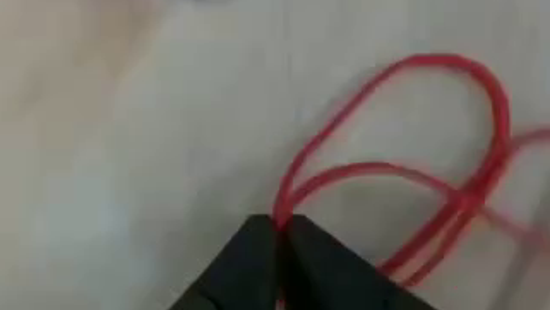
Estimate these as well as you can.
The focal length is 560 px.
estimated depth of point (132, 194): 108 millimetres
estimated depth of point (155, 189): 109 millimetres
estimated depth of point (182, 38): 115 millimetres
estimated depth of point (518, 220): 117 millimetres
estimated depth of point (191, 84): 113 millimetres
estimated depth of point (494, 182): 118 millimetres
